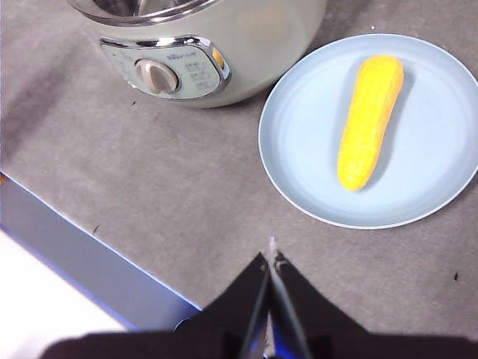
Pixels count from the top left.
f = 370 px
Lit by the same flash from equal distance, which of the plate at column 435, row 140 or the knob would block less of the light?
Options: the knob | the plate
the knob
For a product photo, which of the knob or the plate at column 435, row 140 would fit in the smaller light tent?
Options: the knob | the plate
the knob
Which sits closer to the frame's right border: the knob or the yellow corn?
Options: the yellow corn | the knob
the yellow corn
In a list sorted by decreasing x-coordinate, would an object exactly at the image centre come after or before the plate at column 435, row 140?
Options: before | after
after
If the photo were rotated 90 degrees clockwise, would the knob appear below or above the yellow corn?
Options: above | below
above
